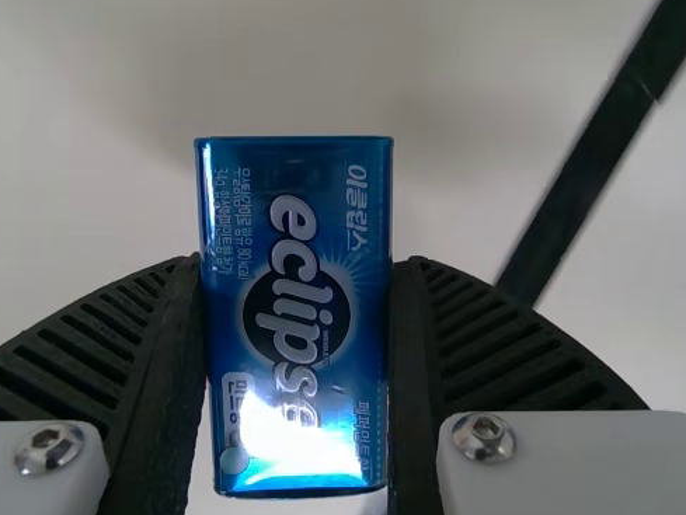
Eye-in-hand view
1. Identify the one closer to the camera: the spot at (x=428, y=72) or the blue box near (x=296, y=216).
The blue box near (x=296, y=216) is closest.
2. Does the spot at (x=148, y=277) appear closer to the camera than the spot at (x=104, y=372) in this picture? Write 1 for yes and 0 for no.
0
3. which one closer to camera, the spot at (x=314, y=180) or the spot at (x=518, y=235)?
The spot at (x=314, y=180) is nearer the lens.
